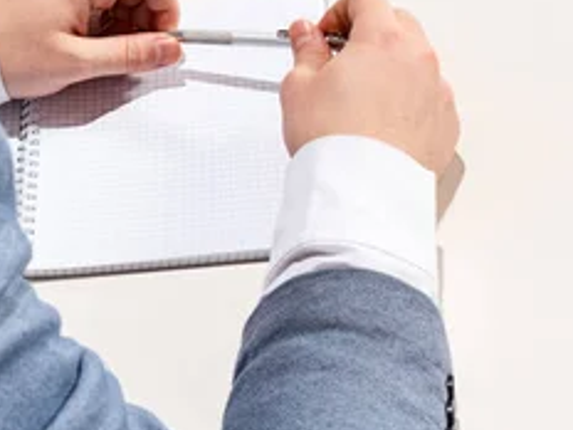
depth of the white shirt cuff at (356, 213)
Reply in plain English.
The depth is 1.21 metres.
camera to the spiral notebook at (161, 154) distance pls
Reply in plain English.
Estimated at 1.31 metres.
Let me know whether the silver pen at (245, 38) is farther from the camera than 2.5 metres.
No
What's the depth of the spot at pixel (144, 228) in this frame? Reply in plain English.
Approximately 1.27 metres.
Estimate how far from the lens the spot at pixel (179, 164) is. Reply in plain English.
Depth: 1.30 metres.
Need depth of the spot at pixel (92, 418) from the camera. Reply in plain English.
Depth: 1.04 metres.
Tell me the distance between the camera and the spot at pixel (260, 50). Reply in plain English.
The depth is 1.36 metres.
